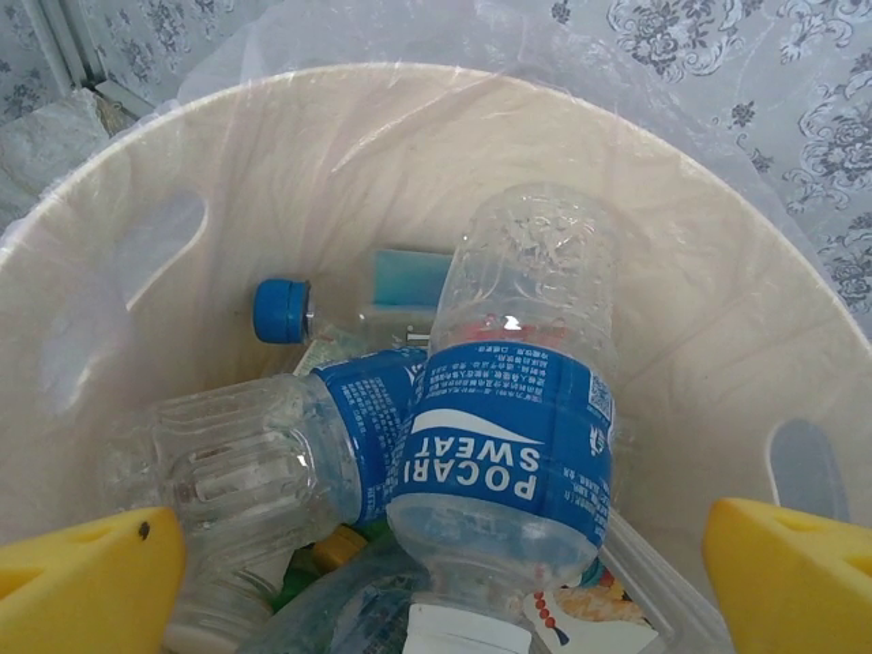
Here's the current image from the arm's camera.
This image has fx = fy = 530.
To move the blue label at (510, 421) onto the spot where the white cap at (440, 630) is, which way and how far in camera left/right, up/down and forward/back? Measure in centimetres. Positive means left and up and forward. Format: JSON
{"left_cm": 1.8, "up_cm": -4.5, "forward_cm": -1.5}
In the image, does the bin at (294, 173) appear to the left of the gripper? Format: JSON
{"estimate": true}
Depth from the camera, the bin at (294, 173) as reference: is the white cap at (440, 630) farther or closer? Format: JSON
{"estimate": "closer"}
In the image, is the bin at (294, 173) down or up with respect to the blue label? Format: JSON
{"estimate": "up"}
